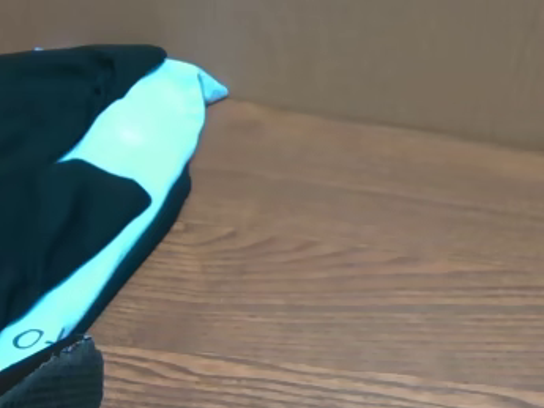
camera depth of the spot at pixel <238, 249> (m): 0.384
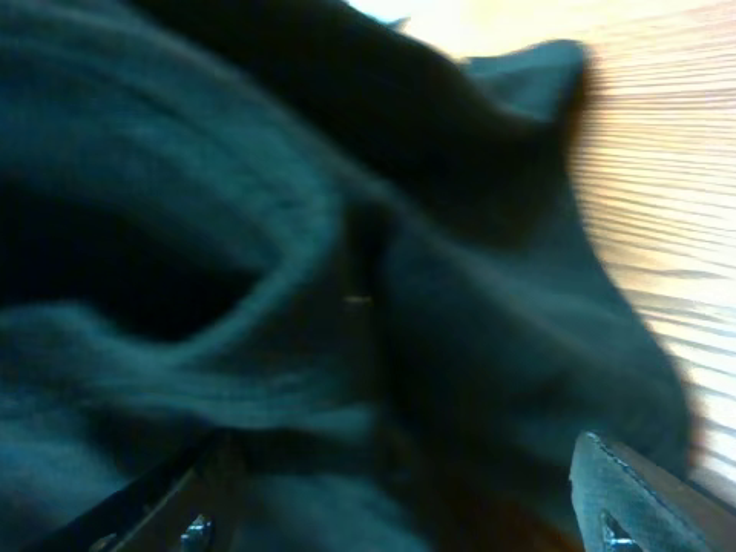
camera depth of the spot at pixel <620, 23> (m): 0.308
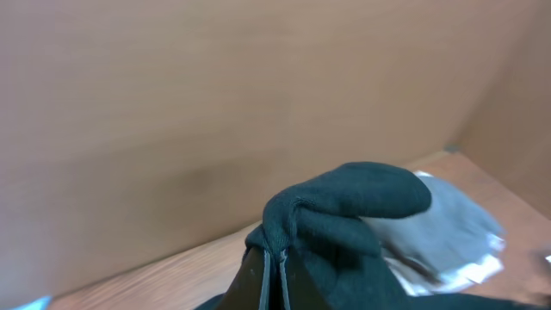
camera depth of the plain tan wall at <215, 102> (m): 0.403
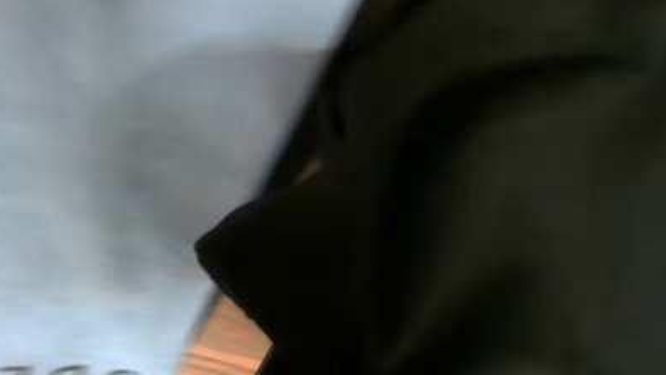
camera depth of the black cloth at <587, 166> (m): 0.189
